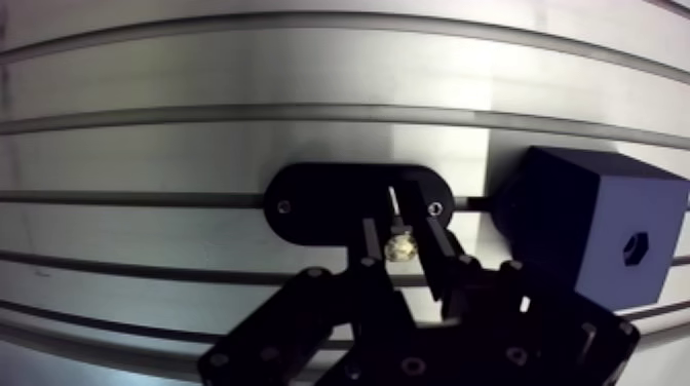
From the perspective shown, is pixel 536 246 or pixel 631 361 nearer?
pixel 536 246

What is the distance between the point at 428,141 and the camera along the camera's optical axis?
21.0 cm

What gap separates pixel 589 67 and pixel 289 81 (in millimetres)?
183

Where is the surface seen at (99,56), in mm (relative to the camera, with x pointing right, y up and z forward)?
(-136, 83, 193)

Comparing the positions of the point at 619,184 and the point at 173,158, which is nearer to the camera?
the point at 619,184

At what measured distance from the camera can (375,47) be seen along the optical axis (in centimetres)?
19.5

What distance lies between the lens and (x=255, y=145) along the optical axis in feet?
0.69

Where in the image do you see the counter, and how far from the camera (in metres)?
(205, 133), 0.208 metres

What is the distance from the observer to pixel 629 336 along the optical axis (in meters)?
0.09

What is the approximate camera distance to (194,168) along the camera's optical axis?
0.702ft

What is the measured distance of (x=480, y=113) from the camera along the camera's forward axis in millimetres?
210

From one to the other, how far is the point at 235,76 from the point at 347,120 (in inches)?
2.54

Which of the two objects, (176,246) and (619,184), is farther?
(176,246)

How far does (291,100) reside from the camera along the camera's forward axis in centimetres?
20.3

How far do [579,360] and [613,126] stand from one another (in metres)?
0.19

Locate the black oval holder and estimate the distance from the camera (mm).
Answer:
[309, 200], 208 mm

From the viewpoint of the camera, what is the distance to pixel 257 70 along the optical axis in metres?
0.20

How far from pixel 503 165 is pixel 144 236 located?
0.22m

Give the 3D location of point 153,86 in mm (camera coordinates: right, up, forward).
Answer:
(-99, 62, 200)
